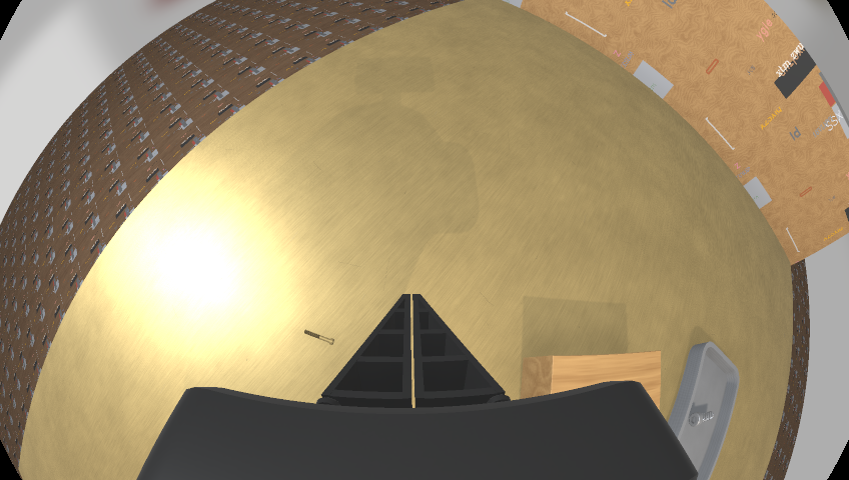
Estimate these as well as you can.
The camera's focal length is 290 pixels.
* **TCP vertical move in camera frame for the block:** Down.
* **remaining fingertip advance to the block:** 0.4 inches.
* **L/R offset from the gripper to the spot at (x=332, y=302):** Left: 2.2 inches.
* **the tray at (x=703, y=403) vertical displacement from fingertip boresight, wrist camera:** Down: 6.5 inches.
